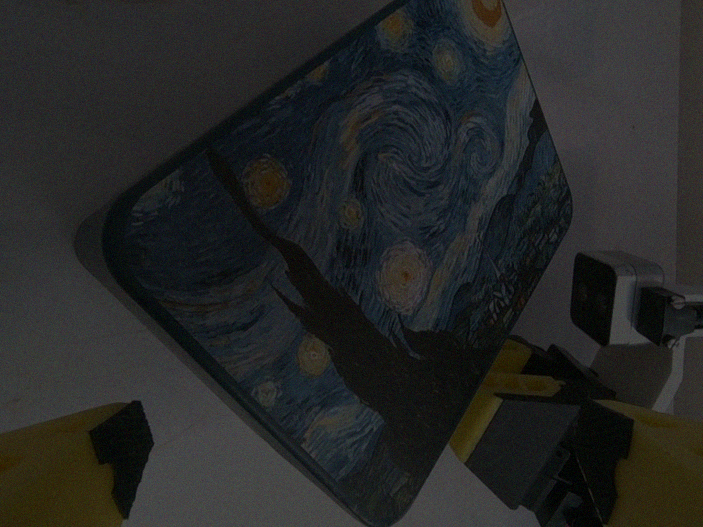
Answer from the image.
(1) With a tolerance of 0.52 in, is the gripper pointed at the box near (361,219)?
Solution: No.
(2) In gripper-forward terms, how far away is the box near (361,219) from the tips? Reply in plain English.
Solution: To be level with the box near (361,219), the gripper must still advance 2.0 in.
